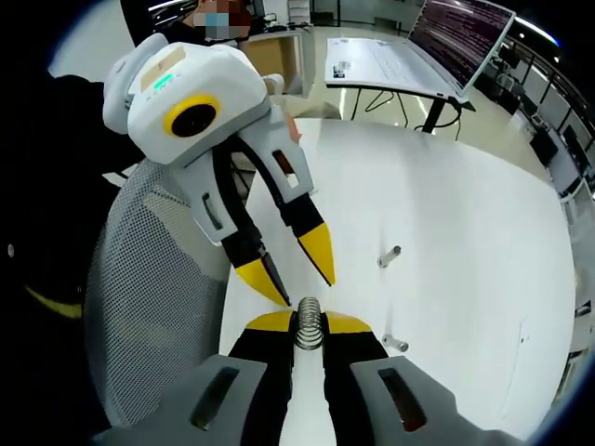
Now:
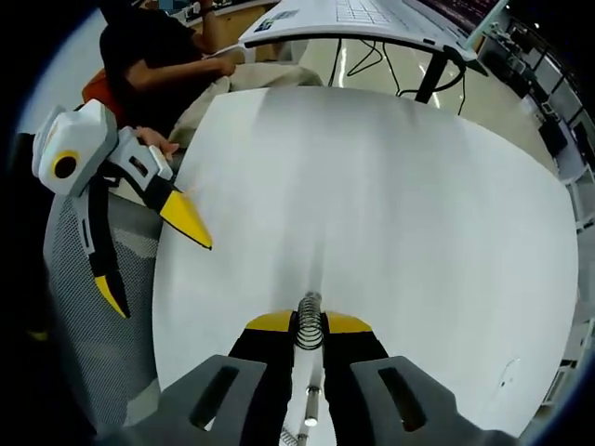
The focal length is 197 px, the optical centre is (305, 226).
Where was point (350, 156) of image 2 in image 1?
[391, 172]
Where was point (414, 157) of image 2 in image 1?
[429, 173]
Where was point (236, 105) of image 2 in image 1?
[299, 130]
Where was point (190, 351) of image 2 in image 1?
hidden
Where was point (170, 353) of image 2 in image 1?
hidden
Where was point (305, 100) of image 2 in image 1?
[353, 132]
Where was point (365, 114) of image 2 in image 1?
[395, 144]
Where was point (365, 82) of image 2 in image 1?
[371, 115]
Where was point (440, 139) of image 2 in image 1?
[445, 161]
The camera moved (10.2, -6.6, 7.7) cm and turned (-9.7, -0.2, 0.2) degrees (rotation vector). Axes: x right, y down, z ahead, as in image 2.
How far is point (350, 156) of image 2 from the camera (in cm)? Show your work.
Same point in image 1: (391, 172)
Lens distortion: too large to triangulate
Depth by eye ≈ 22.6 cm
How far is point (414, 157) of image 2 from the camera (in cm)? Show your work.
Same point in image 1: (429, 173)
Lens distortion: too large to triangulate
Depth by eye ≈ 22.1 cm
